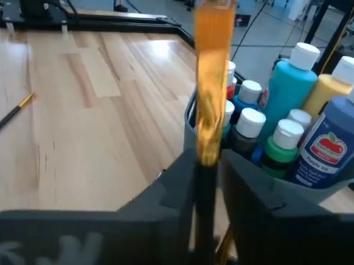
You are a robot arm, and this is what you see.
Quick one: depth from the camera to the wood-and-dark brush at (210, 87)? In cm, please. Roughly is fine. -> 8 centimeters
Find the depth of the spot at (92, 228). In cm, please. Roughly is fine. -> 3 centimeters
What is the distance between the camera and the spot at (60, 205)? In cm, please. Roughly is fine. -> 24 centimeters
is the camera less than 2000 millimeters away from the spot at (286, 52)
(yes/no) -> no
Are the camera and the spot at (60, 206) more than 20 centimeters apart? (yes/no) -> yes
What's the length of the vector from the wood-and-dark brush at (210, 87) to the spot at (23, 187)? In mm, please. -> 252 millimeters
